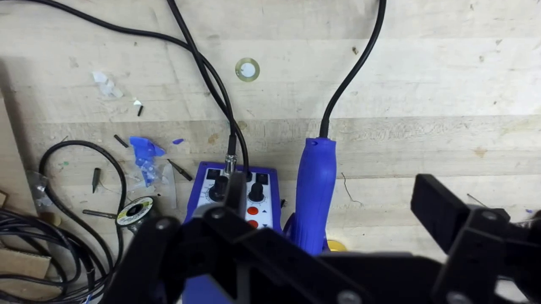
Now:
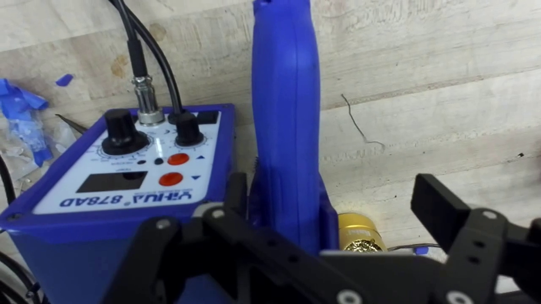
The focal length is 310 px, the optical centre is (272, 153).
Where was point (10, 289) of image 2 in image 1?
[96, 256]
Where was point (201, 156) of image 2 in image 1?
[264, 210]
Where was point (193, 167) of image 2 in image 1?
[261, 217]
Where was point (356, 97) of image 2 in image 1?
[350, 175]
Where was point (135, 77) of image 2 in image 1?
[228, 154]
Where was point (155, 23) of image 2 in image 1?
[242, 121]
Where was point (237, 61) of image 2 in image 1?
[284, 146]
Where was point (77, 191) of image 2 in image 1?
hidden
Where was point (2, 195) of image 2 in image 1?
[112, 197]
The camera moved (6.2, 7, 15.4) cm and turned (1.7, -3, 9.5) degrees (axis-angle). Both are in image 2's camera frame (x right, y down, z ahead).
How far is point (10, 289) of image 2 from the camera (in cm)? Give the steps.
Same point in image 1: (96, 256)
Lens distortion: small
Without the rotation = (96, 256) rotated by (-1.7, 3, -9.5) degrees = (135, 289)
Shift in x = 135 − 10 = 125 px
Pixels from centre = 135 − 272 = -137 px
Depth = (focal length × move right − pixels from centre × move ahead) / shift = (310 × 6.2 − (-137) × 15.4) / 125 = (1922 − (-2109.8)) / 125 = 4031.8 / 125 = 32.3 cm
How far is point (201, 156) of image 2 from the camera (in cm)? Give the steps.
Same point in image 1: (264, 210)
Lens distortion: small
Without the rotation = (264, 210) rotated by (-1.7, 3, -9.5) degrees = (291, 219)
Shift in x = 291 − 201 = 90 px
Pixels from centre = 291 − 272 = 19 px
Depth = (focal length × move right − pixels from centre × move ahead) / shift = (310 × 6.2 − 19 × 15.4) / 90 = (1922 − 292.6) / 90 = 1629.4 / 90 = 18.1 cm
